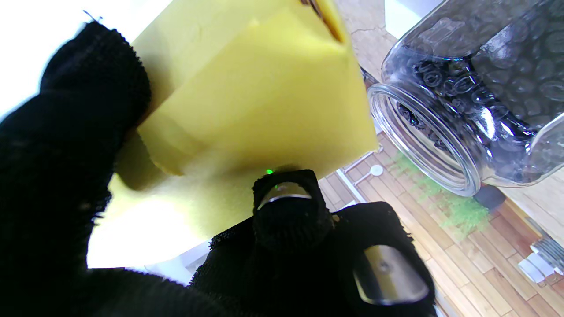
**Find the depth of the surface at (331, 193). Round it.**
67 centimeters

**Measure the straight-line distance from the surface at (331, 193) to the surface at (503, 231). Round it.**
37 centimeters

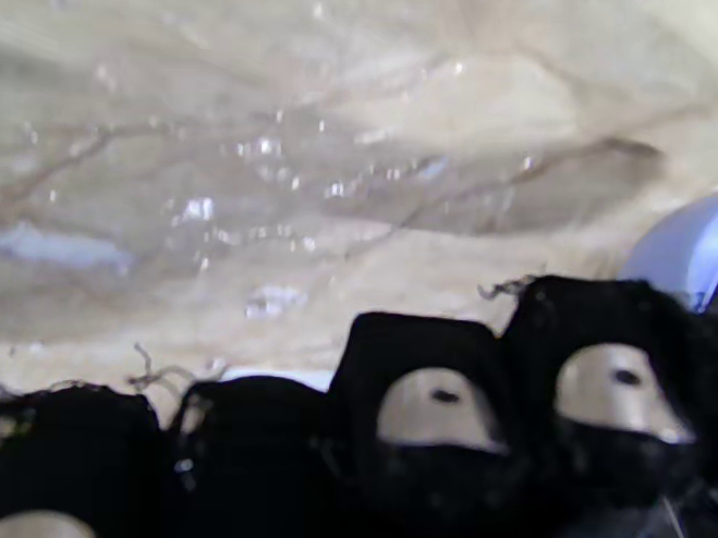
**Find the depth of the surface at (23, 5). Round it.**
9 centimeters

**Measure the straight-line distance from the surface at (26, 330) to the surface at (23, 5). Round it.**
10 centimeters

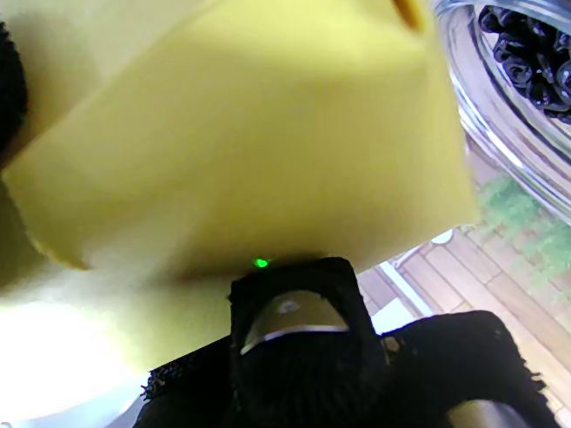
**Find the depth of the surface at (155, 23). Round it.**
6 centimeters

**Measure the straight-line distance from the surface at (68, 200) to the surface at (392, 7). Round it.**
6 centimeters

